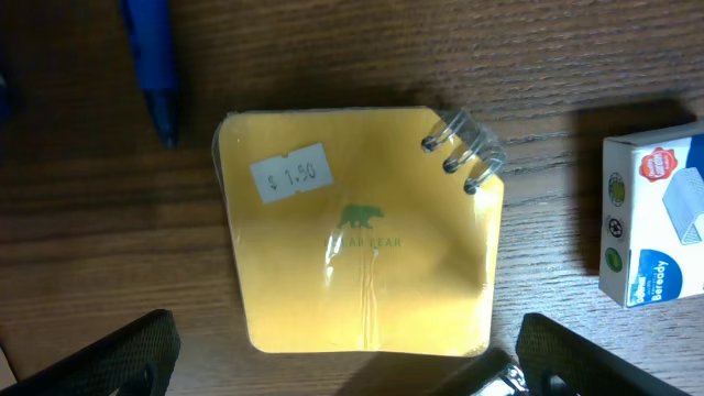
1. How wide does the notepad near (365, 234) measure in inches? Round it. Number only.
3
2. What distance is the notepad near (365, 234) from the camera at in inches? Round it. Number only.
4
3. Estimate how far the small white box near (651, 268) lies from the notepad near (365, 234) in the physical scene. (in inches) Round it. Number only.
3
